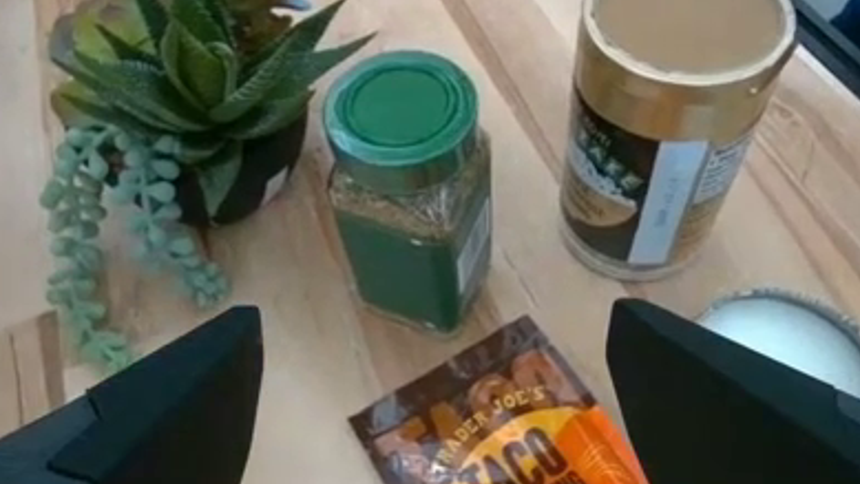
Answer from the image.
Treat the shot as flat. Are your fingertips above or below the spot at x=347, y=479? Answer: Above.
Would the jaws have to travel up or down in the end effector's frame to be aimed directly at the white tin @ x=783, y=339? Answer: down
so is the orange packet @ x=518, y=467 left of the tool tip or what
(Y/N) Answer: N.
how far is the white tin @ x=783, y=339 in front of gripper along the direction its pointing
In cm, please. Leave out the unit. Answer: 10.5
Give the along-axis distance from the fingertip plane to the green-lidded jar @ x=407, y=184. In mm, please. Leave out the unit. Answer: 99
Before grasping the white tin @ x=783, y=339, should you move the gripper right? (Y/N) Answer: Y.
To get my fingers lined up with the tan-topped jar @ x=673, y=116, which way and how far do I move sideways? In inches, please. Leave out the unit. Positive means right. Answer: 2.8
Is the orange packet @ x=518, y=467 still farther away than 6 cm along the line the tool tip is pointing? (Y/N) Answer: Y.
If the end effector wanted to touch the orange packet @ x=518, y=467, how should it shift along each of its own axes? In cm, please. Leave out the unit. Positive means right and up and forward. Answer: [3.7, -11.0, 10.2]
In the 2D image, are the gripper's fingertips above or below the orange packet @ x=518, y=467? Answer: Above.
